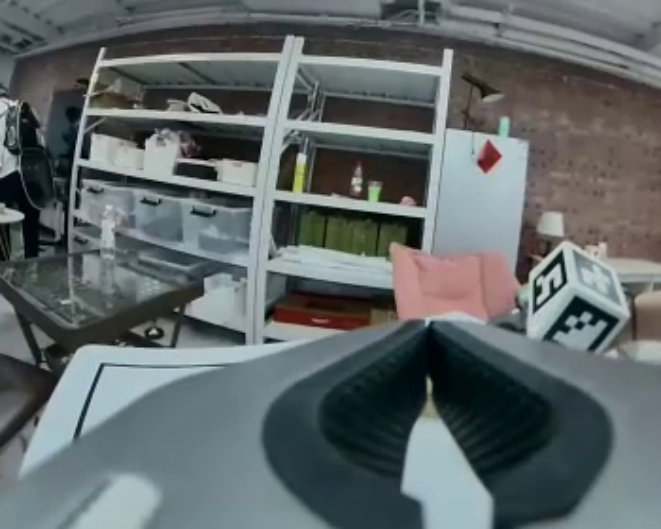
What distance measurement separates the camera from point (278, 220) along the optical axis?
2.382m

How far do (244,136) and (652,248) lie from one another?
13.665 feet

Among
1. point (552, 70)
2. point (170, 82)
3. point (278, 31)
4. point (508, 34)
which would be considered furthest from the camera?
point (170, 82)

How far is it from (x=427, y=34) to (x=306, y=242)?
2089 millimetres

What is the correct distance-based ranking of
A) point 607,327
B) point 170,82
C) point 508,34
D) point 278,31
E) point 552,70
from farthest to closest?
point 170,82 → point 278,31 → point 552,70 → point 508,34 → point 607,327

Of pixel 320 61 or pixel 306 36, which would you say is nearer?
pixel 320 61

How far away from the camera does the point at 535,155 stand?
6.130ft

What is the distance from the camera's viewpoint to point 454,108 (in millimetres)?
1969

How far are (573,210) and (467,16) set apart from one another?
6.426 feet

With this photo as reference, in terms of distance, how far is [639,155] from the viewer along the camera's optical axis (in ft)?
5.024

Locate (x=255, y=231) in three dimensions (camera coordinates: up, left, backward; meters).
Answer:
(0.194, 0.468, -1.847)

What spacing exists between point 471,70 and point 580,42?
102.6 centimetres

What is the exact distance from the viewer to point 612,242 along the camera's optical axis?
1846 millimetres

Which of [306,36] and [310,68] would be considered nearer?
[310,68]

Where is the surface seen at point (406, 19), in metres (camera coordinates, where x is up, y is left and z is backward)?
(2.054, -0.522, -1.770)

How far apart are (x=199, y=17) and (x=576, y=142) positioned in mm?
4028

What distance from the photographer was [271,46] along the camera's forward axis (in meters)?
2.288

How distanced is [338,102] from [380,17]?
2.825 ft

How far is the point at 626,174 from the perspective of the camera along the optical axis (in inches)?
64.30

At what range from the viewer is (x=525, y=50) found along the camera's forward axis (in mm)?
1568

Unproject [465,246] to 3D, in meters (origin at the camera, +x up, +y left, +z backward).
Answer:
(0.080, -0.800, -1.593)

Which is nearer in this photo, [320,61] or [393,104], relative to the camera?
[320,61]

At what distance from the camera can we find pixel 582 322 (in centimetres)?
17.8
